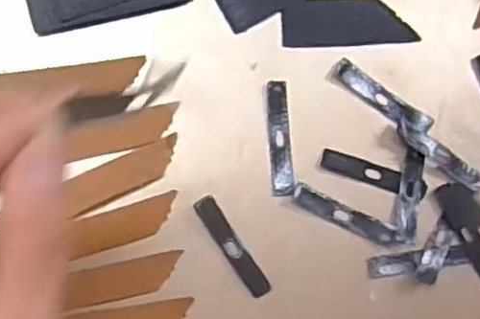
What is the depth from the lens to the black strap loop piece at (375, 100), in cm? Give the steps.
Edges: (333, 66), (427, 132)
Real size across the line of sight ≈ 5.5 cm
Apparent size = √((427 - 333)² + (132 - 66)²) = 115 px
Focal length ≈ 640 px
Distance from the camera = focal length × real size / apparent size = 640 × 5.5 / 115 = 30.6 cm
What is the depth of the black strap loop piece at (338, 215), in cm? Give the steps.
Edges: (294, 192), (397, 242)
Real size across the line of sight ≈ 5.5 cm
Apparent size = √((397 - 294)² + (242 - 192)²) = 114 px
Distance from the camera = focal length × real size / apparent size = 640 × 5.5 / 114 = 30.9 cm
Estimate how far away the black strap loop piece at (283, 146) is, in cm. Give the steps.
Edges: (272, 81), (285, 198)
Real size across the line of sight ≈ 5.6 cm
Apparent size = √((285 - 272)² + (198 - 81)²) = 118 px
Distance from the camera = focal length × real size / apparent size = 640 × 5.6 / 118 = 30.4 cm
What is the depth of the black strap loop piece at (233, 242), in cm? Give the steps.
Edges: (200, 198), (264, 295)
Real size across the line of sight ≈ 5.5 cm
Apparent size = √((264 - 200)² + (295 - 198)²) = 116 px
Distance from the camera = focal length × real size / apparent size = 640 × 5.5 / 116 = 30.3 cm
